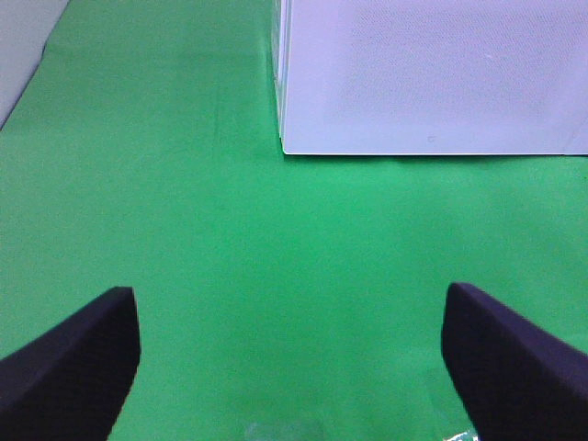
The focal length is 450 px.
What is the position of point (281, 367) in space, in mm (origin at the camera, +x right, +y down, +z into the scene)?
(-8, 131, 357)

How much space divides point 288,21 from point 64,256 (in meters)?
0.296

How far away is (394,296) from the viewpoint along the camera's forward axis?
0.405 metres

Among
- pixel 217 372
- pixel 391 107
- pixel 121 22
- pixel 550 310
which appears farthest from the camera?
pixel 121 22

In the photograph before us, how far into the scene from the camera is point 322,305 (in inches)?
15.57

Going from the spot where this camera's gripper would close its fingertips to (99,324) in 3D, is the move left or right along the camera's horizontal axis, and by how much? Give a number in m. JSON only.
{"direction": "left", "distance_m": 0.041}

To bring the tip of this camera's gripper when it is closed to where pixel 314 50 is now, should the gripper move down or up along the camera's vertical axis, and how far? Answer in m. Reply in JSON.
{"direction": "up", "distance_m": 0.168}

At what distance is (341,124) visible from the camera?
1.573ft

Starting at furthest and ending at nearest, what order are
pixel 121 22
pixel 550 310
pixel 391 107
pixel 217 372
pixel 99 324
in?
pixel 121 22, pixel 391 107, pixel 550 310, pixel 217 372, pixel 99 324

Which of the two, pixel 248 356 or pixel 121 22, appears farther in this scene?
pixel 121 22

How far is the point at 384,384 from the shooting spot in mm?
352

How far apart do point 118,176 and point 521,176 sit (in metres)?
0.447

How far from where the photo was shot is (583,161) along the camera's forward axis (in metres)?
0.538

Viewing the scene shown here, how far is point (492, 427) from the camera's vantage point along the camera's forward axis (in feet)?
0.319

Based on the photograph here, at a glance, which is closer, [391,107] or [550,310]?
[550,310]

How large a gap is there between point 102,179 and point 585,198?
0.521m

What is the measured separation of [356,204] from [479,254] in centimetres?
12.8

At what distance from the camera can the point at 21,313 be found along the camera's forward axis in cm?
37.5

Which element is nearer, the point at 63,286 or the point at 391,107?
the point at 63,286

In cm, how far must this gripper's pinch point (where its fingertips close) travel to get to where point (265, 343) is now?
26.3

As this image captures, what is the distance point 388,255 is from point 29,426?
38.6 centimetres

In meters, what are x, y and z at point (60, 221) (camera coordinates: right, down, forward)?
(-0.226, 0.021, 0.444)

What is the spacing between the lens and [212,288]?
402mm

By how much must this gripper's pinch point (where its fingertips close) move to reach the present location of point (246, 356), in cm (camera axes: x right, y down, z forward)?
(-3.6, 9.2, 24.0)

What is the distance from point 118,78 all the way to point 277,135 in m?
0.240

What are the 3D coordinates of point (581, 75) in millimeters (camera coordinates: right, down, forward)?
(290, -125, 460)

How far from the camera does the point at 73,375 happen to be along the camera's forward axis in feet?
0.286
